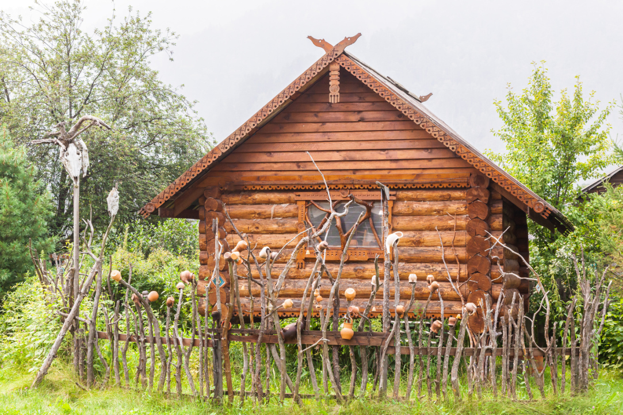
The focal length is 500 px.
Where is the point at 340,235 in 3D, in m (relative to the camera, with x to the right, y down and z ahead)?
(0.44, 0.42, 7.58)

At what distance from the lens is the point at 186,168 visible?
23.0 metres

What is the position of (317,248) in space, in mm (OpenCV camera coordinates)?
(66, 422, 5227)

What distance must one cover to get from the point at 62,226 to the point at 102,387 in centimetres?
1686

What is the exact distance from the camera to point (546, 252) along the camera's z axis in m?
14.5

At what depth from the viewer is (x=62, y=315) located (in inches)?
266

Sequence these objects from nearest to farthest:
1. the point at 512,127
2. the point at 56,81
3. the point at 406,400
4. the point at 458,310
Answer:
the point at 406,400
the point at 458,310
the point at 512,127
the point at 56,81

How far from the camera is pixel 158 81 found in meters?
23.6

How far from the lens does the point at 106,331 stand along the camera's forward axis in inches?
247

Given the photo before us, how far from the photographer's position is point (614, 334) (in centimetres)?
797

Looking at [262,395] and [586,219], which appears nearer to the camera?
[262,395]

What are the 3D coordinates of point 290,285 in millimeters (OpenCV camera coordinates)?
(-365, 1373, 8844)

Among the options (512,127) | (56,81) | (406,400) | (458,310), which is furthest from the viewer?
(56,81)

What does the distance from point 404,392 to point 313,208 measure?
11.9 ft

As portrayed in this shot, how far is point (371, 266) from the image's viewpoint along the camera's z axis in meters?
8.60

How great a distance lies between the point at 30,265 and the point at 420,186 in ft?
30.2

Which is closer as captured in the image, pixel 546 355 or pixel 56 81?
pixel 546 355

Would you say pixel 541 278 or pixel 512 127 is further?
pixel 512 127

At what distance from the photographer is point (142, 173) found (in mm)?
22250

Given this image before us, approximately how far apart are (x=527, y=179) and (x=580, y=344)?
10558mm

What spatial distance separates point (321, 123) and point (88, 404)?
5.61m

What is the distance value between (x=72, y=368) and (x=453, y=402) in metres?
4.83

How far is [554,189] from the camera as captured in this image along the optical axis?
15.3 meters
